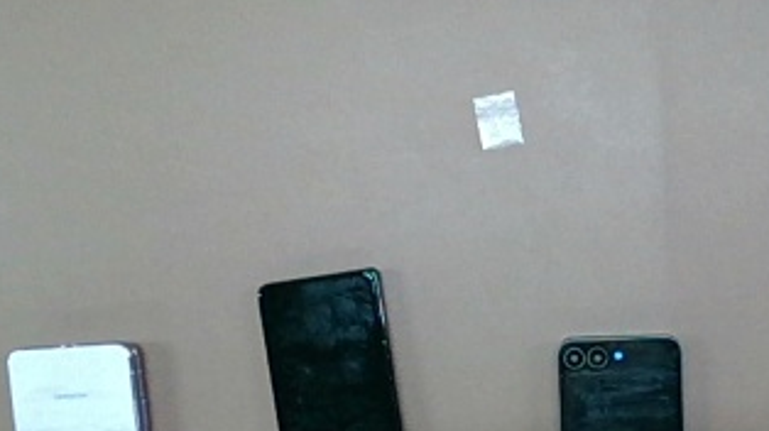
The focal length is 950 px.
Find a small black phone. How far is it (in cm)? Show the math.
Location: (322, 324)
Endpoints: (278, 418), (397, 399)
Size in pixels = sqrt((397 - 278)**2 + (418 - 399)**2) = 121 px
Physical size ~ 7.1 cm
Distance from the camera = focal length * physical size / size in pixels = 950 * 7.1 / 121 = 55.7 cm
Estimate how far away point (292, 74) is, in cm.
53.8
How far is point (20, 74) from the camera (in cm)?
54.1
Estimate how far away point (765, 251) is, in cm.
54.2
